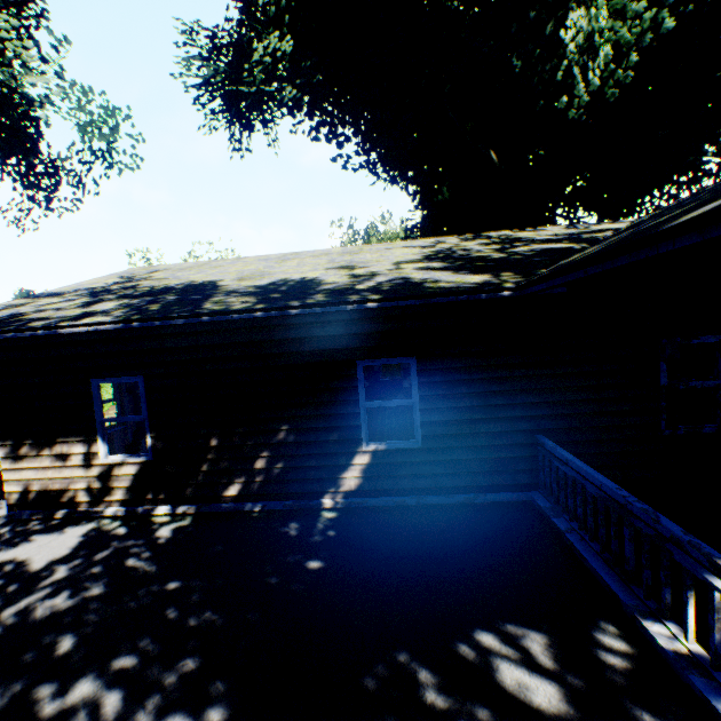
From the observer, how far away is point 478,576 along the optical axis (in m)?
4.56

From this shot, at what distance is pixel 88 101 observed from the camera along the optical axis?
17033 mm

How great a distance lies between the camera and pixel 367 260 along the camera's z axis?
8.40 m

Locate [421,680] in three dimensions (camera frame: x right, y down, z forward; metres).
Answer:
(0.55, 2.85, 3.26)

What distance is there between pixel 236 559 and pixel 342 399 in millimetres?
2898

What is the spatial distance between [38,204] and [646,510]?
2459cm

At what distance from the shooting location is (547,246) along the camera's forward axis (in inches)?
301

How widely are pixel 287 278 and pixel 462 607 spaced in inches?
234

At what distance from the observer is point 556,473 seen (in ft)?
20.6

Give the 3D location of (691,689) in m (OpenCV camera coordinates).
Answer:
(2.62, 2.61, 2.89)

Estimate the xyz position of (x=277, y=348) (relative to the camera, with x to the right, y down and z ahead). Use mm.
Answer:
(-1479, -212, 6544)

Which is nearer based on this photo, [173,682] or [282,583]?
[173,682]

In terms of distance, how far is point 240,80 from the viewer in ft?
49.1

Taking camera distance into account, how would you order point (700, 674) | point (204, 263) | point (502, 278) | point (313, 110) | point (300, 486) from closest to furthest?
1. point (700, 674)
2. point (502, 278)
3. point (300, 486)
4. point (204, 263)
5. point (313, 110)

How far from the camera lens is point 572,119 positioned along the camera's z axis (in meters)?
13.9

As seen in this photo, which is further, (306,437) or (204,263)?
(204,263)

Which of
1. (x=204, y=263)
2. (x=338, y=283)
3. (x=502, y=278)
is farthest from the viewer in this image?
(x=204, y=263)

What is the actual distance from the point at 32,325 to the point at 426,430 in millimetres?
6439

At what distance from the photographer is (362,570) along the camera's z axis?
15.9 ft

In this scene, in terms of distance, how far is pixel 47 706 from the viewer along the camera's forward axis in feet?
10.8

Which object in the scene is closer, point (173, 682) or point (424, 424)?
point (173, 682)

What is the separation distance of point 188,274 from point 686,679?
34.8 feet

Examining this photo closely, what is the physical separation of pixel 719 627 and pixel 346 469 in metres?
4.83
